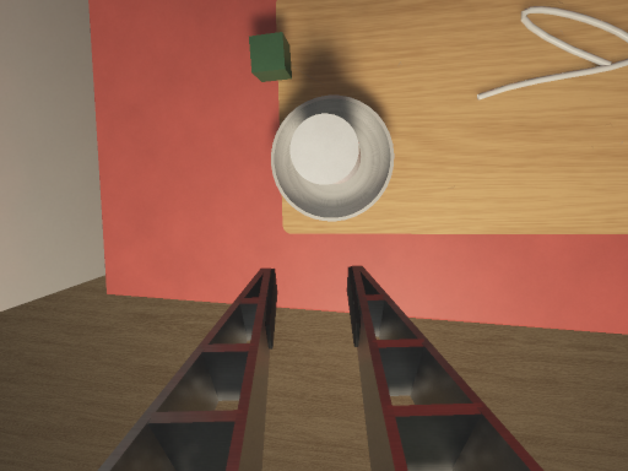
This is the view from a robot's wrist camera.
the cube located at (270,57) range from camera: 0.303 m
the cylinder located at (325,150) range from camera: 0.247 m
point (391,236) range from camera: 0.341 m
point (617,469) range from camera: 1.254 m
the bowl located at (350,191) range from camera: 0.334 m
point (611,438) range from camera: 1.242 m
